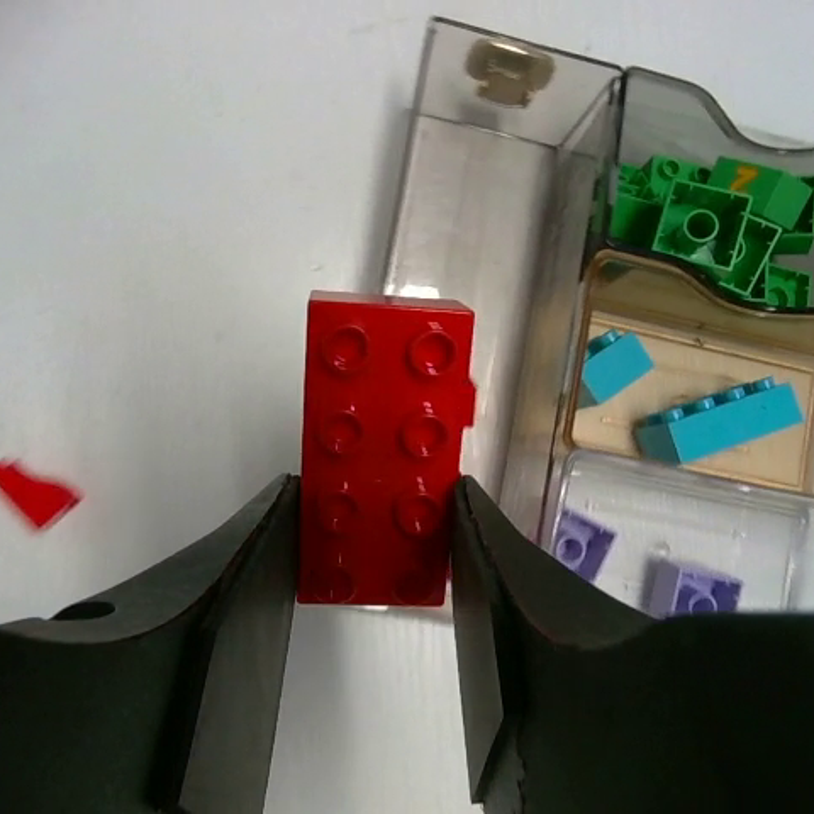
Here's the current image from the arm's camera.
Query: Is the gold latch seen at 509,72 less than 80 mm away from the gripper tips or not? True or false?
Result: false
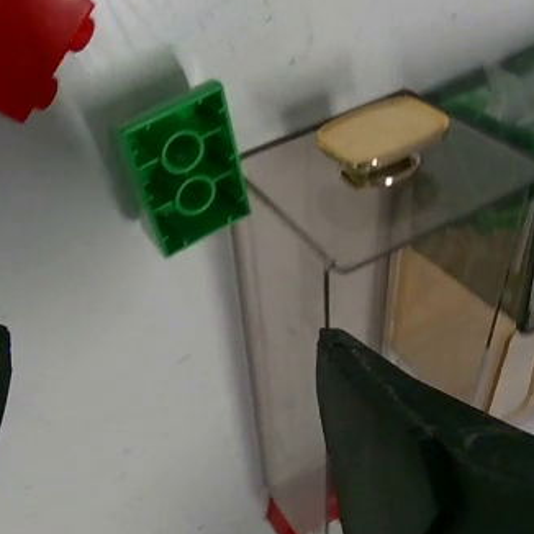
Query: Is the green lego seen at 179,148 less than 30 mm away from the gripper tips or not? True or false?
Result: false
